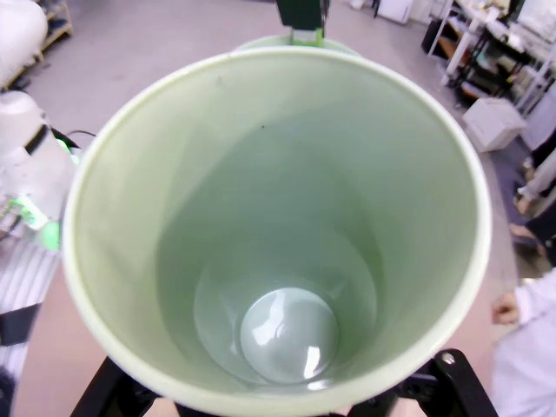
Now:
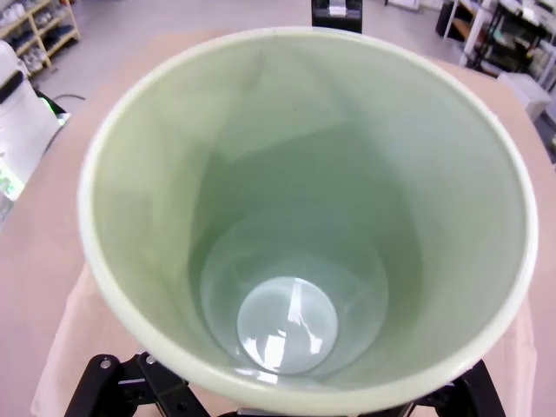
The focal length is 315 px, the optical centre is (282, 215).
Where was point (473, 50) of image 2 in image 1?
[456, 70]
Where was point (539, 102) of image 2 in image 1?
[514, 127]
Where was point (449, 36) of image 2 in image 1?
[434, 53]
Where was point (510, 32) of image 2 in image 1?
[493, 56]
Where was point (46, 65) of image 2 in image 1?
[38, 60]
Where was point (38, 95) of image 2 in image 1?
[57, 137]
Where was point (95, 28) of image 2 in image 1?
[88, 23]
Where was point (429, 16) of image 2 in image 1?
[417, 30]
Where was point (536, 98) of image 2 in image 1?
[511, 124]
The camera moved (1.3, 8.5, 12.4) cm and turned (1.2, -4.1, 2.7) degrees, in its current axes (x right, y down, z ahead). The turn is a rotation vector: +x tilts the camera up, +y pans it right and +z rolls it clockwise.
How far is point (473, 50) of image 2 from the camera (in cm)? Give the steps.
Same point in image 1: (456, 70)
Lens distortion: too large to triangulate
Depth by eye ≈ 192.4 cm
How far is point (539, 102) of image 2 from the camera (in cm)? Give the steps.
Same point in image 1: (514, 127)
Lens distortion: too large to triangulate
Depth by eye ≈ 141.8 cm
